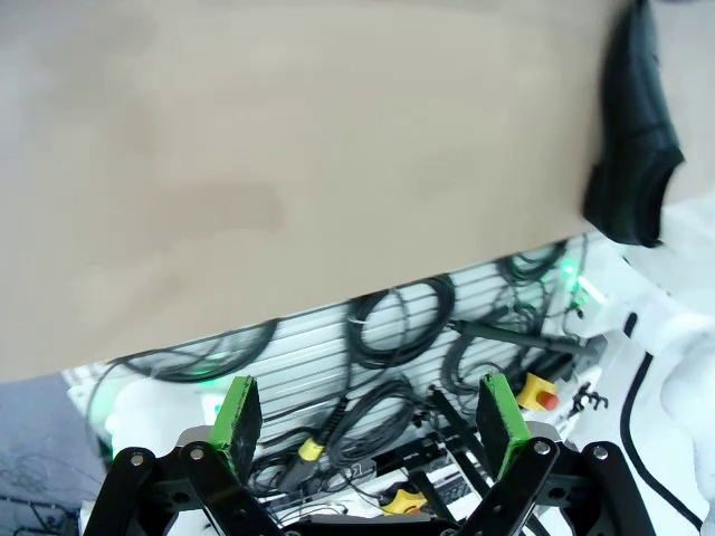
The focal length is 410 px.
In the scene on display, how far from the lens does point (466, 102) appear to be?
0.29 metres

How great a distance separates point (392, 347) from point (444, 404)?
14.3 cm

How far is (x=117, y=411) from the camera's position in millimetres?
452

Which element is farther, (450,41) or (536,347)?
(536,347)

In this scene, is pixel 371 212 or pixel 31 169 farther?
pixel 371 212

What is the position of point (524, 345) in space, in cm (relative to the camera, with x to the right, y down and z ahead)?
(35.1, 15.5, 78.6)

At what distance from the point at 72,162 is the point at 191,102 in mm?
88

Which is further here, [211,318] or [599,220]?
[599,220]

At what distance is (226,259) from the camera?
286mm

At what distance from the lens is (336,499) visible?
0.71 m

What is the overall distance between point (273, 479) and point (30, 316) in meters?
0.58

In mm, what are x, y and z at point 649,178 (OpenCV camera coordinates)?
(288, -92, 316)

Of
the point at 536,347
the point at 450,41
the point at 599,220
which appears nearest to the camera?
the point at 450,41

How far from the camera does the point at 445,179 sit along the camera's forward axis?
0.32m

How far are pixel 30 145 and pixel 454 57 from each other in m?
0.30

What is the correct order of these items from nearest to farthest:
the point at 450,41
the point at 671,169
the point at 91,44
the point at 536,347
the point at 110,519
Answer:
1. the point at 110,519
2. the point at 91,44
3. the point at 450,41
4. the point at 671,169
5. the point at 536,347

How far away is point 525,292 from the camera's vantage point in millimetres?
695

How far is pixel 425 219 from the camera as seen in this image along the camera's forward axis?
33.7 centimetres

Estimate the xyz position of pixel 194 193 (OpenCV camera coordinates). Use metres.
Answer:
(-0.108, -0.052, 0.252)

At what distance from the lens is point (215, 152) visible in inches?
9.60

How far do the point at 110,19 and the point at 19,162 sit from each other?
10.8cm

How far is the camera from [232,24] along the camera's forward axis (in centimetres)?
20.4

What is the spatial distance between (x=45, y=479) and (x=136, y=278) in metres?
2.16
